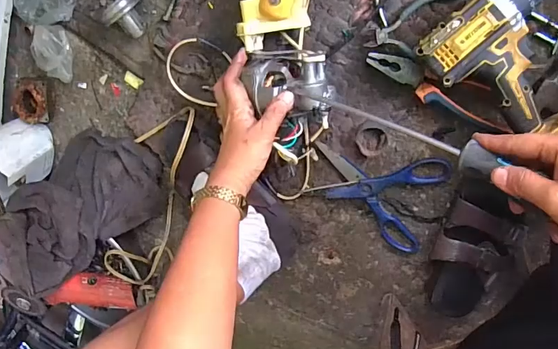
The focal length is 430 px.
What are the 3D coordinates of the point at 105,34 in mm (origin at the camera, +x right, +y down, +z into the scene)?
(-255, -212, 579)

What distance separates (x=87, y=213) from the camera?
0.64m

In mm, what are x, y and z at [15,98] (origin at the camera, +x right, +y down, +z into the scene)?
(-468, -152, 659)

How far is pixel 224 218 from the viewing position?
0.40 meters

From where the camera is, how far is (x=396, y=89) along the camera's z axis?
50.2 cm

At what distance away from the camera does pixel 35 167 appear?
658mm

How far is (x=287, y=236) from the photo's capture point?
0.60m

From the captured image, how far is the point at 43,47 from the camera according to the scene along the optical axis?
597 mm

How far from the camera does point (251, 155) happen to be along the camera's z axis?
0.43 m

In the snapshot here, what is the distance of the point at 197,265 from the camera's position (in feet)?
1.21

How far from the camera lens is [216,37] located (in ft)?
1.75
